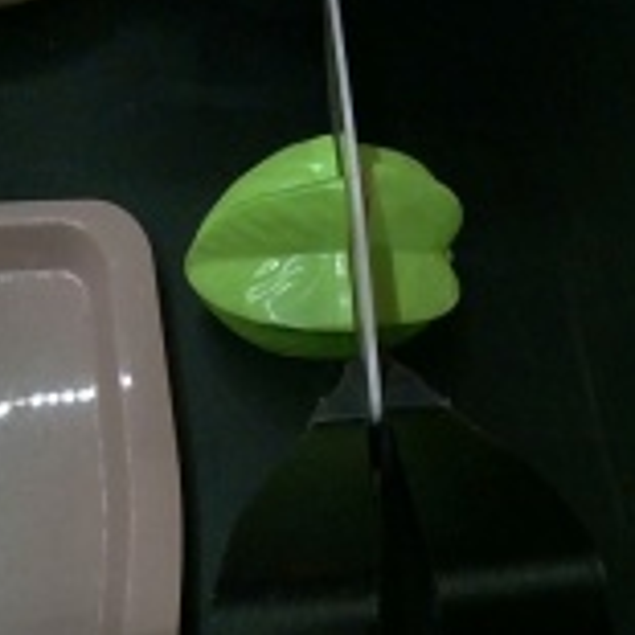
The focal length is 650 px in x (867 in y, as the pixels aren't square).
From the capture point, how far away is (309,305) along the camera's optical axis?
0.542 feet

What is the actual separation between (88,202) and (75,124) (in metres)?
0.034

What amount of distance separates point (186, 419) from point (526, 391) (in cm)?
10.5

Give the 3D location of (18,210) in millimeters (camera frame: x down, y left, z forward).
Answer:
(-23, 86, 191)

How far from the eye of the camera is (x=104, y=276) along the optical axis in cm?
18.8

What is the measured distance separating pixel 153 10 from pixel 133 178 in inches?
2.23

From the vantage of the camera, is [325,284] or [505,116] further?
[505,116]

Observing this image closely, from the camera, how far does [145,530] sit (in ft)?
0.534

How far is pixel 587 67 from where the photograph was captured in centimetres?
25.6

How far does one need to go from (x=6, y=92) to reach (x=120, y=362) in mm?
92

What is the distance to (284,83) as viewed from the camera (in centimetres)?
23.2

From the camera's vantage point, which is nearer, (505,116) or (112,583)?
(112,583)

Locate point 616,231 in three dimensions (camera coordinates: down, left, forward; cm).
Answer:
(-2.4, -11.0, 22.8)

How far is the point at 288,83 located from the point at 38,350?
108 millimetres

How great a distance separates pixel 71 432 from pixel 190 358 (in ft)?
0.115

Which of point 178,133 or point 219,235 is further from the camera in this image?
point 178,133

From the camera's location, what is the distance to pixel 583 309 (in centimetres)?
21.5

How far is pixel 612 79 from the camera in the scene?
25.5cm

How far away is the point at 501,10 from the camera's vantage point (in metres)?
0.262

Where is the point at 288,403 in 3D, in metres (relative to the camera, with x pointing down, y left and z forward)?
(0.019, 0.008, 0.190)

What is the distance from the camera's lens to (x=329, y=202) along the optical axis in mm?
162
